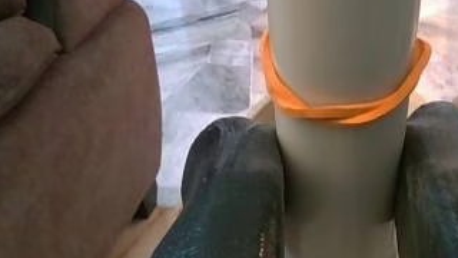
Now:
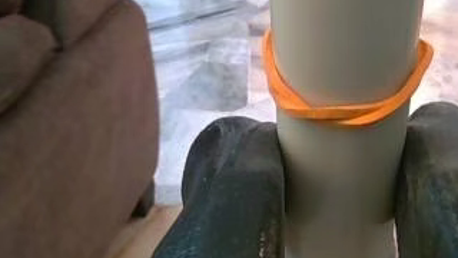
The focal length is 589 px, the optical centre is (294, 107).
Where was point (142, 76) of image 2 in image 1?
[145, 78]
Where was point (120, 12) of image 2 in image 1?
[123, 14]
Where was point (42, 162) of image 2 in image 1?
[45, 164]
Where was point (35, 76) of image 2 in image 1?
[38, 78]
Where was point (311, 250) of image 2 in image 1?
on the gripper
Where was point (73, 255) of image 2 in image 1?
[76, 257]
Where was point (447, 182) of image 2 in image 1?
on the gripper
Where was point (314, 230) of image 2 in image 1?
on the gripper
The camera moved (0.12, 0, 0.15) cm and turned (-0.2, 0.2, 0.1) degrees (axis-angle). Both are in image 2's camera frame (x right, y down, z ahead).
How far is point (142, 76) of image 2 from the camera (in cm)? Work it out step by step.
Match in image 1: (145, 78)
Lens distortion: small
With the camera's turn undone = (145, 78) rotated by (0.2, -0.2, -0.1) degrees = (143, 76)
Disparity in x = 143 - 142 = 1 px, too small to triangulate
Depth by eye ≈ 103.1 cm
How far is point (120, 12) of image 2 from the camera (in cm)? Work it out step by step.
Match in image 1: (123, 14)
Lens distortion: small
With the camera's turn undone = (123, 14) rotated by (0.2, -0.2, -0.1) degrees = (121, 12)
Disparity in x = 121 - 120 = 1 px, too small to triangulate
Depth by eye ≈ 97.0 cm
